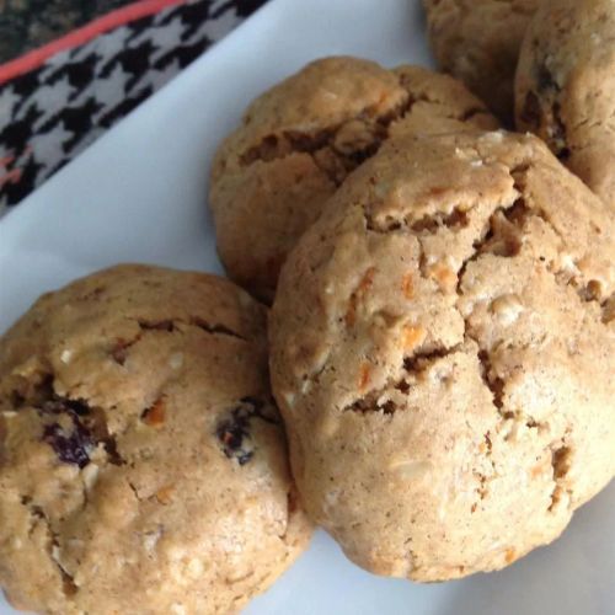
the dark raisin at column 242, row 427, width Answer: About 0.3 in.
How long is it, the dark raisin at column 242, row 427? Answer: About 0.5 in.
